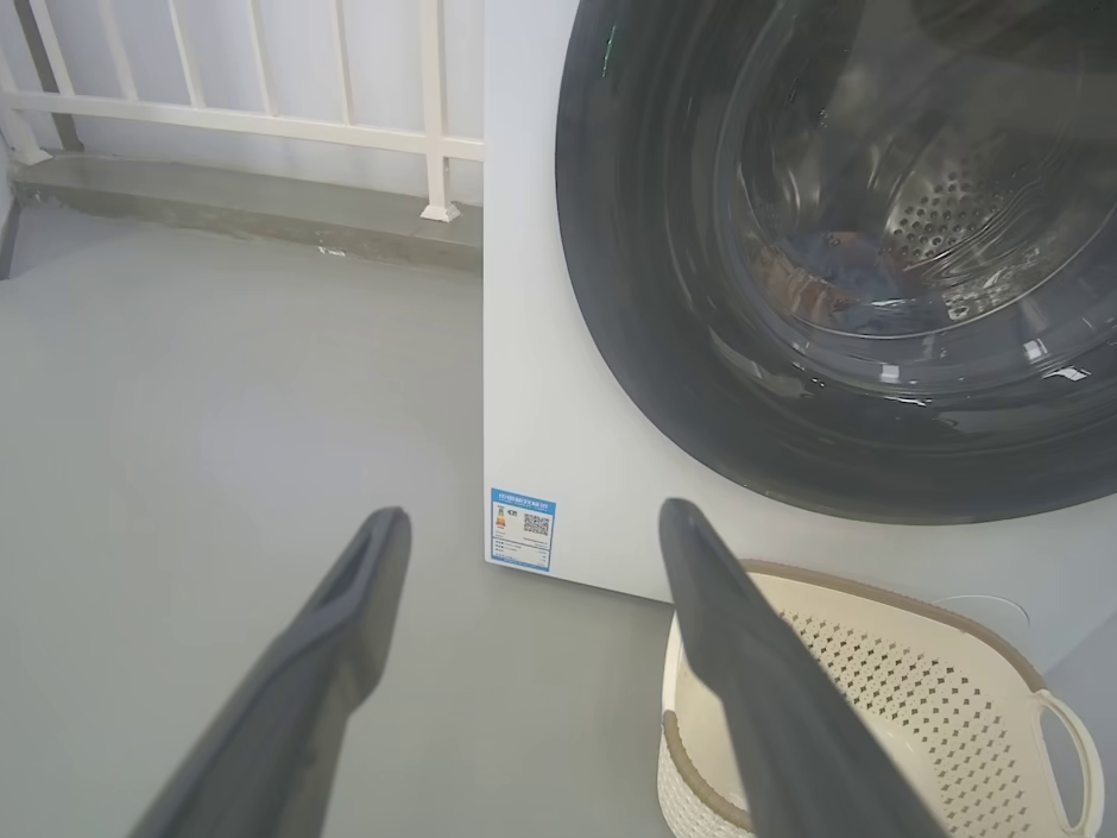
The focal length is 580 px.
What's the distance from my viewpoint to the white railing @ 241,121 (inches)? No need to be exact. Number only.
49
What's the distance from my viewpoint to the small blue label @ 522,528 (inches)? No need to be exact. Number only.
24
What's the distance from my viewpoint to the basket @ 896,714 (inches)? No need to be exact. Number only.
22
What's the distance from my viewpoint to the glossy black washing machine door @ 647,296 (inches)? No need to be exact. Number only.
16
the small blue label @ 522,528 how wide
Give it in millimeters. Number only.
69
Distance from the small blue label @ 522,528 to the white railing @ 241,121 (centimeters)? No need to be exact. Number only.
122
